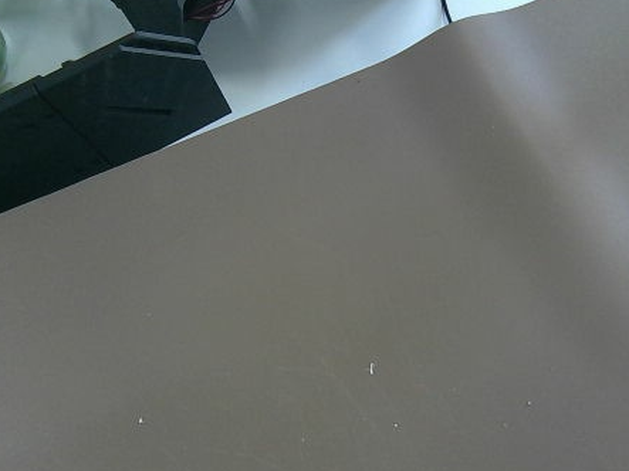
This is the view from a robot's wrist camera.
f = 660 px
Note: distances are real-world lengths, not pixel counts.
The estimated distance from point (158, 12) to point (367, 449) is 36.6cm.
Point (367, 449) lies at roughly 38.3cm from the camera.
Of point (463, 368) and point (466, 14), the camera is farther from point (466, 14).
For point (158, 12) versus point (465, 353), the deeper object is point (158, 12).
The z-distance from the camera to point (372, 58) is 59.9cm.
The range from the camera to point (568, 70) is 44.8cm.
